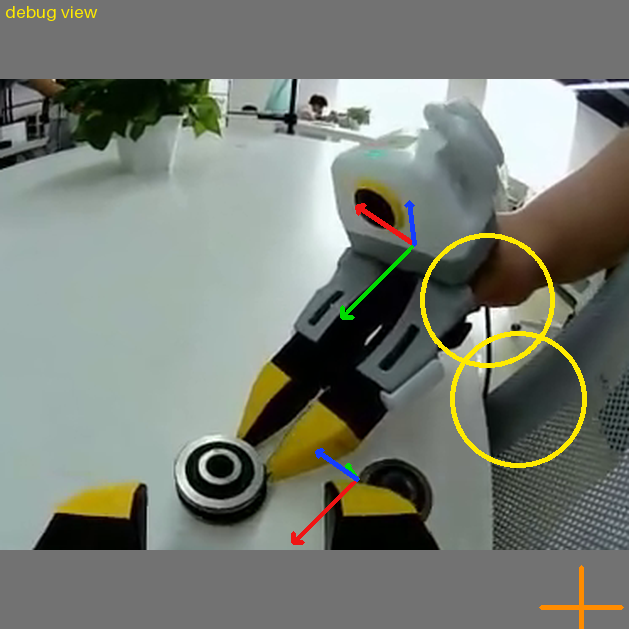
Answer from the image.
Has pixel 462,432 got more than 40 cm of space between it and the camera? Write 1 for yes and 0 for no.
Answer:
0
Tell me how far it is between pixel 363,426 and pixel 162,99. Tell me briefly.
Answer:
~68.5 cm
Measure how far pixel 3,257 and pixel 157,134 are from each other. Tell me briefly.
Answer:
45.4 cm
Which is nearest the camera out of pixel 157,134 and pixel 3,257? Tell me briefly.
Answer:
Should be pixel 3,257.
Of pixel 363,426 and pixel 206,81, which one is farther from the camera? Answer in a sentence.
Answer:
That would be pixel 206,81.
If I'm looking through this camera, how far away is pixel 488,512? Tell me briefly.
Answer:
Roughly 17.0 cm.
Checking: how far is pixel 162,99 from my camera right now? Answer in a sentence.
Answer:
The camera is 55.3 cm from pixel 162,99.
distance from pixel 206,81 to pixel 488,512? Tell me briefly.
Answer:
Estimated: 82.3 cm.
